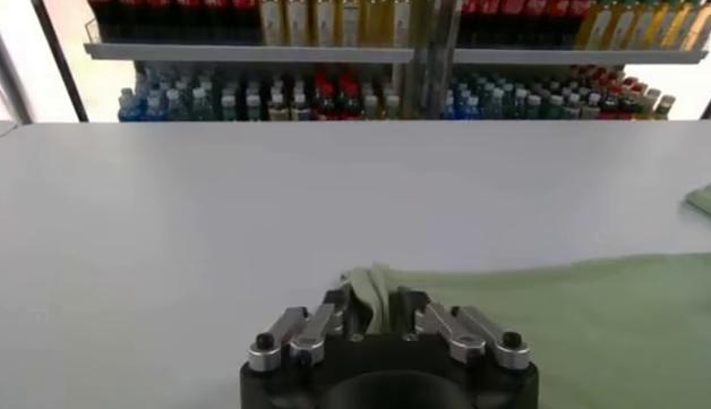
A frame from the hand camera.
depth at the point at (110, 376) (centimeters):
18.9
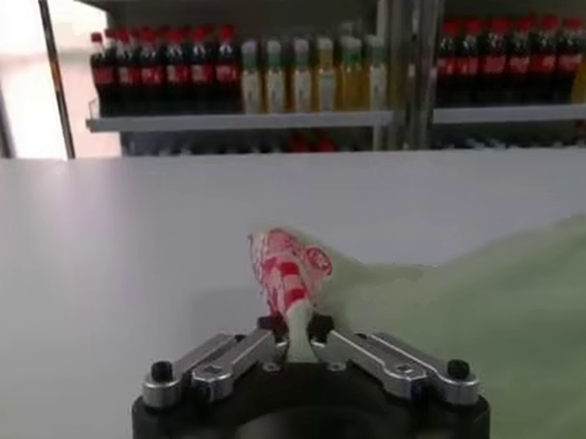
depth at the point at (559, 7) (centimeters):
153.4
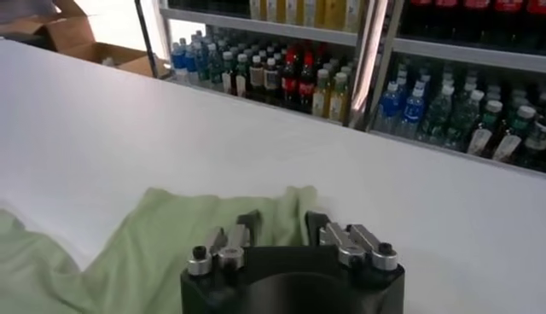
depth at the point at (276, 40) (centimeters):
105.9
